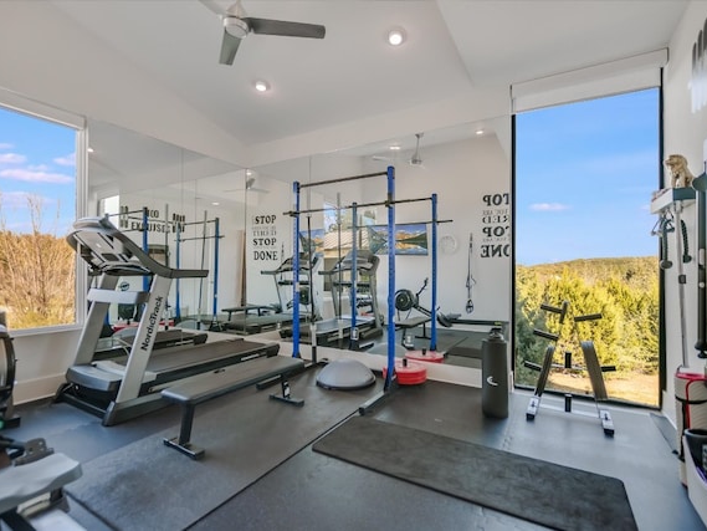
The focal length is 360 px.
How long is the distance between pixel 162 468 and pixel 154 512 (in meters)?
0.47

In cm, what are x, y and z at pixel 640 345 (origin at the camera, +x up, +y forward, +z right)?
(-77, 347, 278)

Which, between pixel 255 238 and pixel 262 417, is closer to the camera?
pixel 262 417

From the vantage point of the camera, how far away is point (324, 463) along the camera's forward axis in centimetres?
237

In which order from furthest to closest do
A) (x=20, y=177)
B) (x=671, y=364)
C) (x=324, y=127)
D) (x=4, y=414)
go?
(x=324, y=127), (x=20, y=177), (x=671, y=364), (x=4, y=414)

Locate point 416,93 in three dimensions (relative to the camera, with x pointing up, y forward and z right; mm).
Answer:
(2062, 4317, 762)

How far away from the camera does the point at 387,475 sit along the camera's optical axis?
2210mm

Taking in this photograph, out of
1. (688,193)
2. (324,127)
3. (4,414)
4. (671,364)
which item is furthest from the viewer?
(324,127)

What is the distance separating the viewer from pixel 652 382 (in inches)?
132

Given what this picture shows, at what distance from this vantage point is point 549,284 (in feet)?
12.7

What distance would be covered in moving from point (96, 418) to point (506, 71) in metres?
5.07

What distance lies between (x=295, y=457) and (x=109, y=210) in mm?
3798

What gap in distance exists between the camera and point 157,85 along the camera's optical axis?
4.68m

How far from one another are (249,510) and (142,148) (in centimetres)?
453

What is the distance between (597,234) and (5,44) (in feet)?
19.3

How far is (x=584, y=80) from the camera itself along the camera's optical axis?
3.49m

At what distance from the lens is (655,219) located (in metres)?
3.23

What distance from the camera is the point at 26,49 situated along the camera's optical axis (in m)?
3.50

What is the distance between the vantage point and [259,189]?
6012 millimetres

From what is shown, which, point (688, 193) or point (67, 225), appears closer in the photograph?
point (688, 193)

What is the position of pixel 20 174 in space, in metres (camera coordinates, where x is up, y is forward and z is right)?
(0.91, 3.61, -3.33)

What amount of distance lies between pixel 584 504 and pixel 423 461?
0.89 metres

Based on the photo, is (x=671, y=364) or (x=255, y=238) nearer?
(x=671, y=364)
